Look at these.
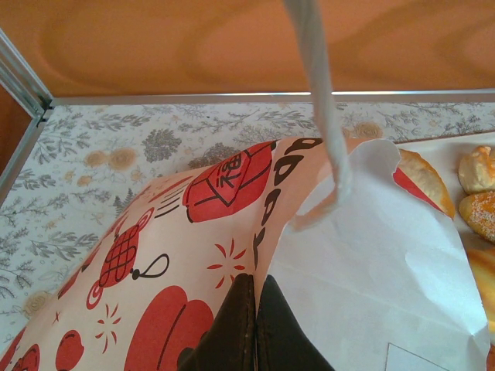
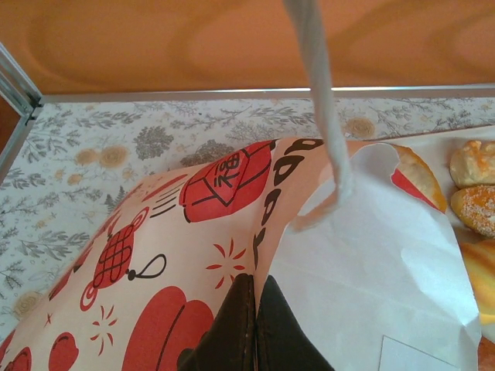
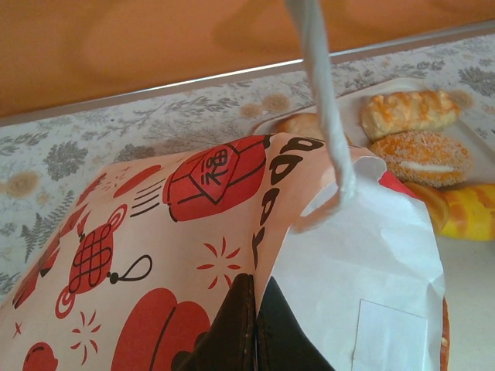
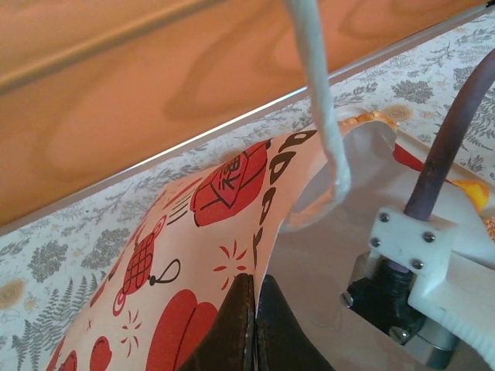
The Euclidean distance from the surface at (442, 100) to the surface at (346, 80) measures 153 millimetres.
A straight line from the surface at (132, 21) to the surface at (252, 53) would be 185 millimetres long.
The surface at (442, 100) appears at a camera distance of 456 millimetres.
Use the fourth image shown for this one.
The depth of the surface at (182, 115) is 507 millimetres.
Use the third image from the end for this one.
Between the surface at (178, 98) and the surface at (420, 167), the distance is 365 millimetres.
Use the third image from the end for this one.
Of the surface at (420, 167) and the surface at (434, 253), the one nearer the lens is the surface at (434, 253).
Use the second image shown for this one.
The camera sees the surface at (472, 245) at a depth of 290 millimetres.
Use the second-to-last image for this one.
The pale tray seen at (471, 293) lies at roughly 295 millimetres from the camera.
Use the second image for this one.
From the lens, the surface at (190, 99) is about 488 millimetres away.
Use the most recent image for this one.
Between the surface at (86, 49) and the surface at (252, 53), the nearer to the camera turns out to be the surface at (86, 49).
